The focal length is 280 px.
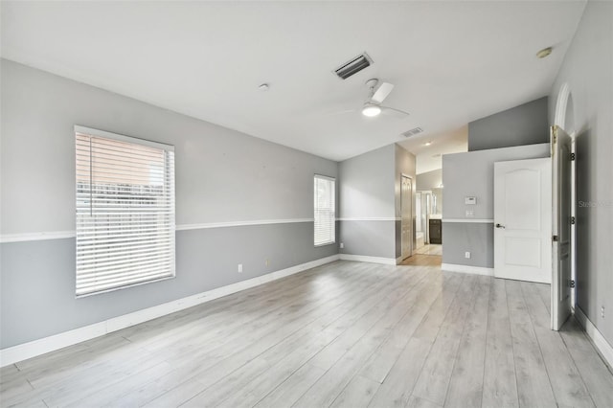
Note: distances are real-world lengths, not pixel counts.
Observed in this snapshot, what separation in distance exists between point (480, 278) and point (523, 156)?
2349 mm

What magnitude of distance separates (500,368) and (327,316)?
5.59 feet

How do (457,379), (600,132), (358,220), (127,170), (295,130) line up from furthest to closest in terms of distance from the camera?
(358,220) → (295,130) → (127,170) → (600,132) → (457,379)

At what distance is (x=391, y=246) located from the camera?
20.9 feet

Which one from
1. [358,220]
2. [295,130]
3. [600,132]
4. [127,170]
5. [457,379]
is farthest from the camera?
[358,220]

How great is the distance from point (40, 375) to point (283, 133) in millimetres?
4014

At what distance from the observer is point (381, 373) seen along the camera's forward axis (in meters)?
2.14

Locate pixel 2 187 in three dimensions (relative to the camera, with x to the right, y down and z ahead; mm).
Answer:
(-2469, -136, 2264)

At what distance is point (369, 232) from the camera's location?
6.67 metres

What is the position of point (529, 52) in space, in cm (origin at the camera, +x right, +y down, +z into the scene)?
(285, -194, 356)

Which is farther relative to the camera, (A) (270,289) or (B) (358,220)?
(B) (358,220)

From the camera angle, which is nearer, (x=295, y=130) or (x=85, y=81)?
(x=85, y=81)

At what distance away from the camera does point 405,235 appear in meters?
7.20

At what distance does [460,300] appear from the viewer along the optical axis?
3904 mm

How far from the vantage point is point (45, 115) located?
2.52 metres

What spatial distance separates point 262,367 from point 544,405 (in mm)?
1927

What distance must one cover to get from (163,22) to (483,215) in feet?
19.4

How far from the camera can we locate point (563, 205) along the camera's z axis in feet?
9.67

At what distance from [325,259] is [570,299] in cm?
421

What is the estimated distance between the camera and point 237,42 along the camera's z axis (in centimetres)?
246

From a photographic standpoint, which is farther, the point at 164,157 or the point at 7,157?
the point at 164,157

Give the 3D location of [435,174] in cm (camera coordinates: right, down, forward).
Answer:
(527, -120, 1141)

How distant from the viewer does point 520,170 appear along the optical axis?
495 centimetres
